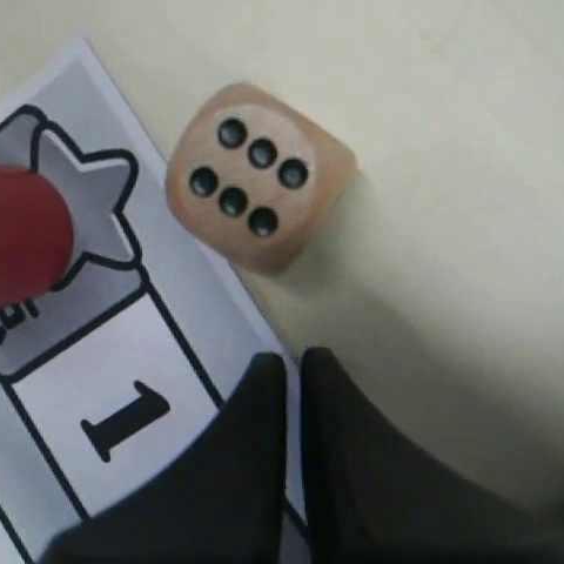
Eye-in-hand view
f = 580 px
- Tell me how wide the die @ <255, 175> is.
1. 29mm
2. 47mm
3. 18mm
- 1. 29mm
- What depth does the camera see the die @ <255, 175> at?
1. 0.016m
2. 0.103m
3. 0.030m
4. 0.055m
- 2. 0.103m
